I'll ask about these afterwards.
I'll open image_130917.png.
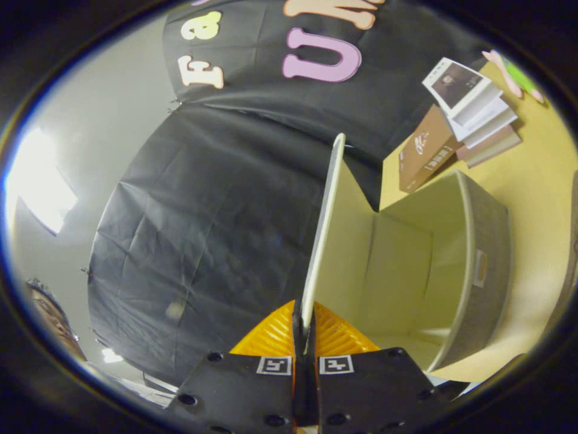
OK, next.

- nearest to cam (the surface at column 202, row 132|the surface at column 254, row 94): The surface at column 254, row 94
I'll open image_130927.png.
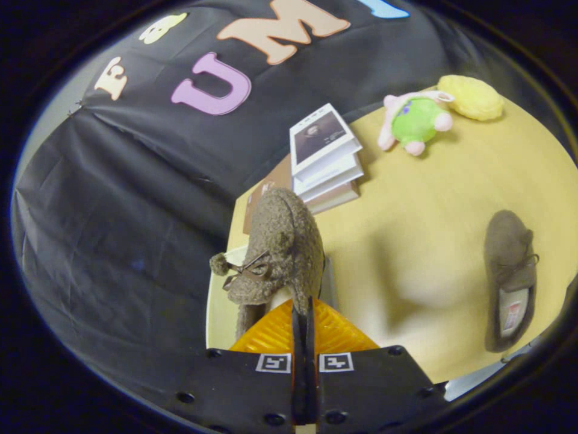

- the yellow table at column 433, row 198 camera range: 11.7 inches
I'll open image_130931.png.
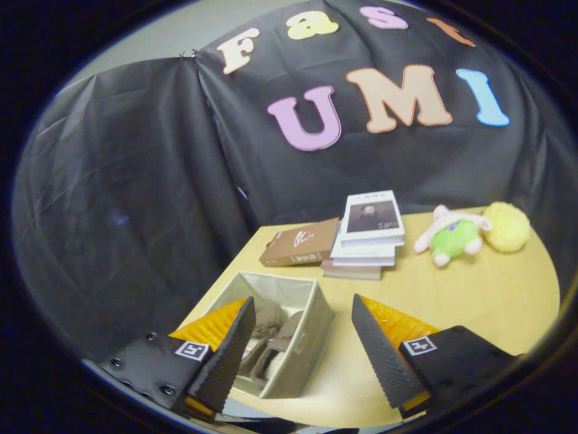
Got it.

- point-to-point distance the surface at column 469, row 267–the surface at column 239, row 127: 46.7 inches
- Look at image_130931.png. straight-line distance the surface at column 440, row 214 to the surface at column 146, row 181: 44.5 inches
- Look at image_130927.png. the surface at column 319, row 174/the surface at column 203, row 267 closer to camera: The surface at column 319, row 174
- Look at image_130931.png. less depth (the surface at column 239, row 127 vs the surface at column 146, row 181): The surface at column 146, row 181
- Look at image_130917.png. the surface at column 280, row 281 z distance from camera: 29.6 inches
